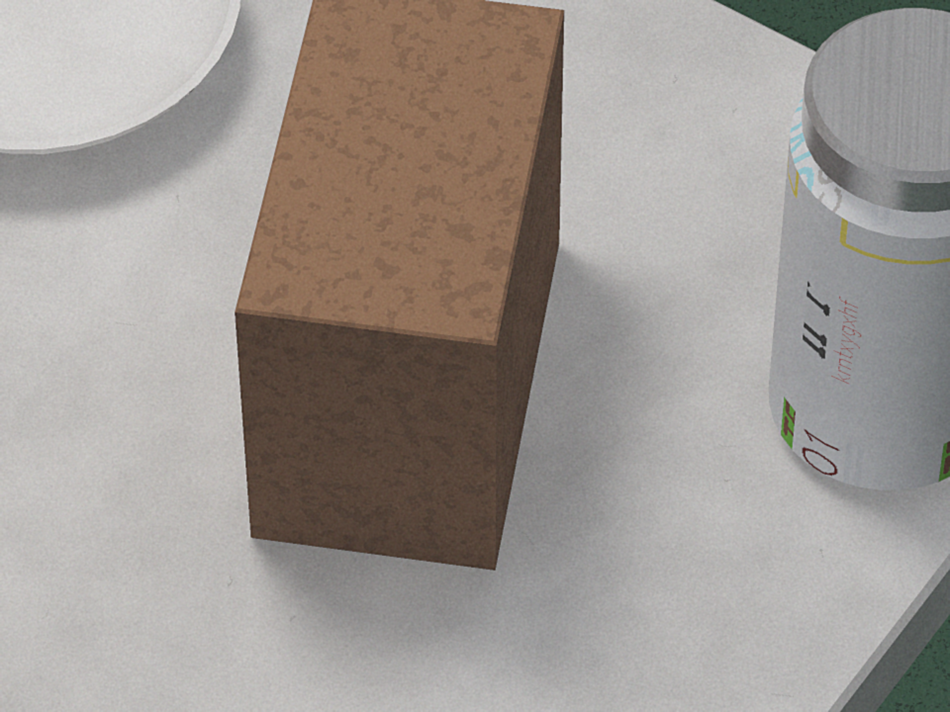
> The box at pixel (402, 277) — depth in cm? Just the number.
109.2
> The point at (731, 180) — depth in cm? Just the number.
123.7
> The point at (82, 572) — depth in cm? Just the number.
115.6
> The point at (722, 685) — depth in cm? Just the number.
113.5
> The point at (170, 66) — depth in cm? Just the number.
125.3
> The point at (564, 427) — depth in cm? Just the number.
118.5
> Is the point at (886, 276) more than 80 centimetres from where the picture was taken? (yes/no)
Yes.
